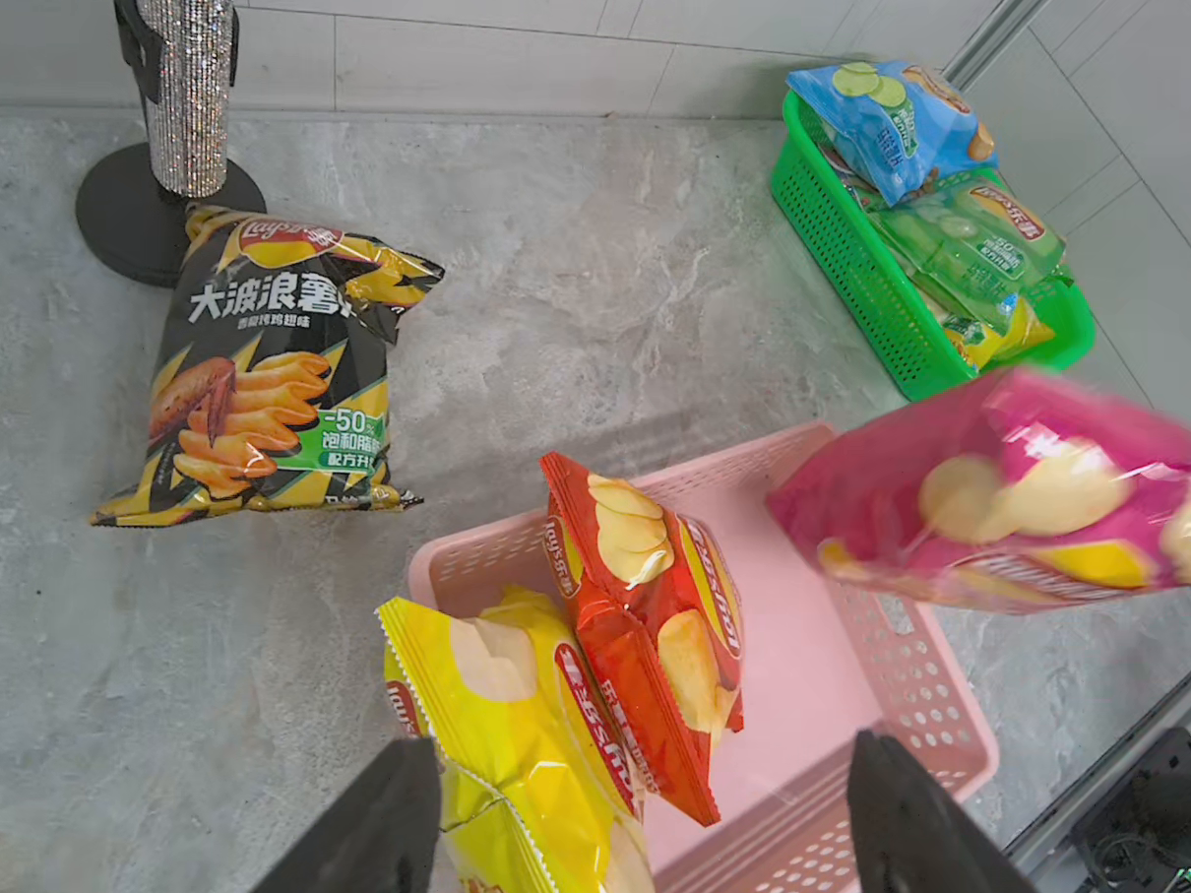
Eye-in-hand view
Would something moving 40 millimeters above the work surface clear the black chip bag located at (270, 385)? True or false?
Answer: False
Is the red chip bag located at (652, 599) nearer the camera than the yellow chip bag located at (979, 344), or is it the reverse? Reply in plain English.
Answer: That's the red chip bag.
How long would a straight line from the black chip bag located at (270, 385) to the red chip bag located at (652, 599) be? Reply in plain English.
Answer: Roughly 240 millimeters.
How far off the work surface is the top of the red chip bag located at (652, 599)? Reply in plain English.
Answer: Its top is 165 millimeters up.
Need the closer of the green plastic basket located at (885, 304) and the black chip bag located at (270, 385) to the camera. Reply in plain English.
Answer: The black chip bag is nearer the lens.
